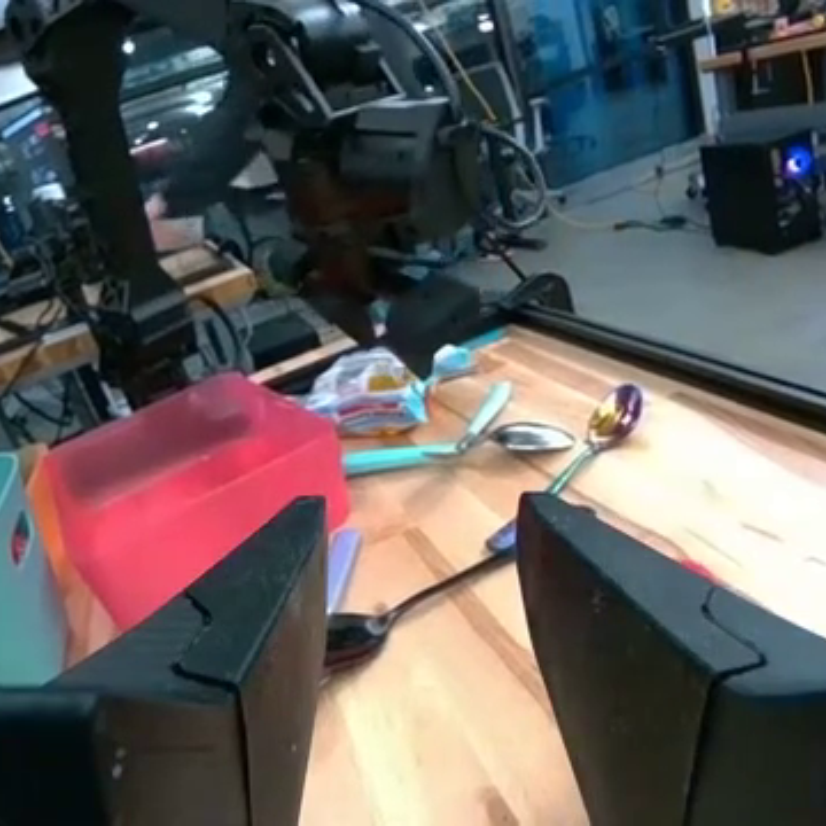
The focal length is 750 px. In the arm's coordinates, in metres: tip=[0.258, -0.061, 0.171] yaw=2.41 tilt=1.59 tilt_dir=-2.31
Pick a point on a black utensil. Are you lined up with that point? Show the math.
Black utensil: at (356, 629)
Spot straight below the gripper: below the picture
Gap right in the picture: about -0.075 m
Gap up in the picture: about 0.233 m
Picture right, in the arm's axes = (cos(yaw), sin(yaw)) = (cos(2.41), sin(2.41)) = (-0.744, 0.668)
Picture up, in the arm's axes = (-sin(yaw), cos(yaw)) = (-0.668, -0.744)
Move = gap right * picture right + gap up * picture up = -0.075 * (-0.744, 0.668) + 0.233 * (-0.668, -0.744) = (-0.100, -0.223) m
New position = tip + move = (0.258, -0.061) + (-0.100, -0.223) = (0.158, -0.284) m
Distance to move = sqrt((-0.100)^2 + (-0.223)^2) = 0.244 m
Lined up (within 0.02 m)? 0.244 >= 0.02, so no
